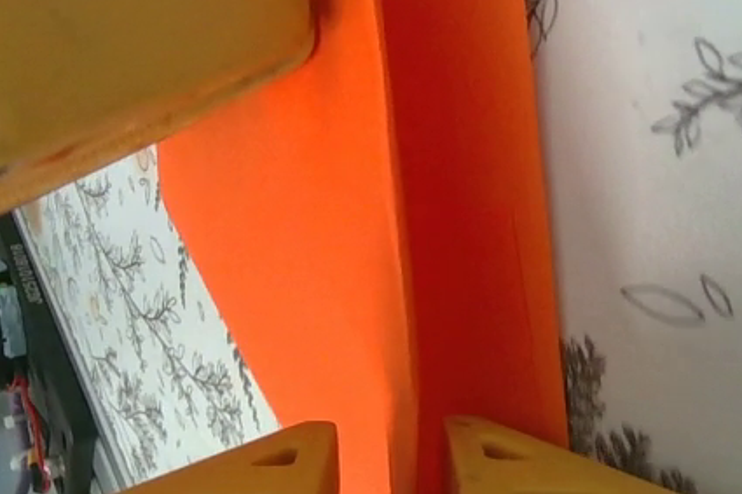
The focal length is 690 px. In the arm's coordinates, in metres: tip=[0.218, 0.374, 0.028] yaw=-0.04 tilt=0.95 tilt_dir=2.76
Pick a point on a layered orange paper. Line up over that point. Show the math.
Layered orange paper: at (367, 322)
Going straight down, the gripper lands at: (408, 445)
Gap right in the image ≈ -0.016 m
Gap up in the image ≈ 0.012 m
Image right, in the arm's axes = (cos(yaw), sin(yaw)) = (cos(-0.04), sin(-0.04)) = (0.999, -0.040)
Image up, in the arm's axes = (-sin(yaw), cos(yaw)) = (0.040, 0.999)
Move = gap right × image right + gap up × image up = -0.016 × (0.999, -0.040) + 0.012 × (0.040, 0.999) = (-0.016, 0.013) m
Goal = tip + move = (0.218, 0.374) + (-0.016, 0.013) = (0.202, 0.387) m
Distance to move = √((-0.016)² + 0.013²) = 0.021 m
Already lined up (within 0.02 m)? 0.021 ≥ 0.02, so no
